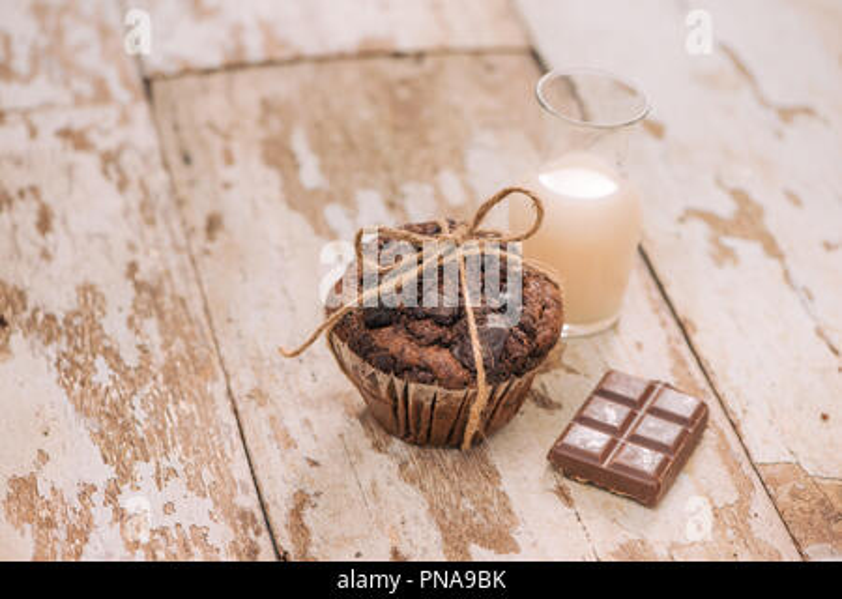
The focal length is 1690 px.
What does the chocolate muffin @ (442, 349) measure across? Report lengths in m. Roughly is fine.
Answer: 0.07 m
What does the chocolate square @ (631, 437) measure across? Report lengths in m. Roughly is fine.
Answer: 0.04 m
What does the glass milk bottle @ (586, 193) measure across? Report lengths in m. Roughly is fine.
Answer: 0.04 m
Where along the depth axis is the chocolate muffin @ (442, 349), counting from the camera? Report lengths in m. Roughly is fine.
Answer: 0.52 m
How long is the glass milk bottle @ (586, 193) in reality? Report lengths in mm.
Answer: 89 mm
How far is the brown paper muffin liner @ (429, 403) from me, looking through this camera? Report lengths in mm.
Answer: 521 mm
